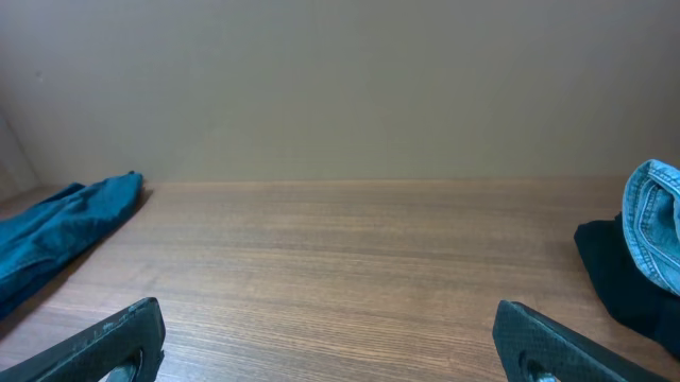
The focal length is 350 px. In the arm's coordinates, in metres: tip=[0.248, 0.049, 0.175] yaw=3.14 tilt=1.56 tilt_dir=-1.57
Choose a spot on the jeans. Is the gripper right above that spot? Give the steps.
Jeans: pixel (657, 216)
Where the gripper would land: below the picture
Offset right in the picture ≈ 0.257 m
Offset up in the picture ≈ 0.179 m
Picture right, in the arm's axes = (cos(yaw), sin(yaw)) = (cos(3.14), sin(3.14)) = (-1.000, 0.002)
Picture up, in the arm's axes = (-sin(yaw), cos(yaw)) = (-0.002, -1.000)
Move = offset right * picture right + offset up * picture up = 0.257 * (-1.000, 0.002) + 0.179 * (-0.002, -1.000) = (-0.257, -0.178) m
Target = tip + move = (0.248, 0.049) + (-0.257, -0.178) = (-0.009, -0.129) m
Distance to move = sqrt((-0.257)^2 + (-0.178)^2) = 0.313 m
Lined up (within 0.02 m)? 0.313 >= 0.02, so no
